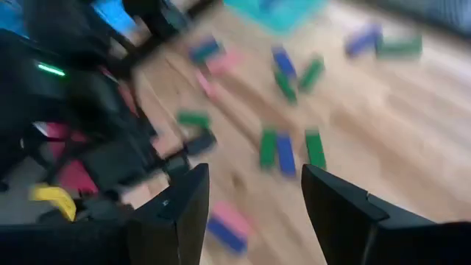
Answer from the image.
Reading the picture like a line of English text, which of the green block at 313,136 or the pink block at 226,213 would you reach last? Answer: the green block
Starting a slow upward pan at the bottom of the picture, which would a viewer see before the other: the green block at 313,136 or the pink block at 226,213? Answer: the pink block
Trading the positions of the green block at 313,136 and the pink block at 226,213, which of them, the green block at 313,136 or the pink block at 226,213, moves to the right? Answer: the pink block
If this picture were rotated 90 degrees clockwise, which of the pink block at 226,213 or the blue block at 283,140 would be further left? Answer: the pink block
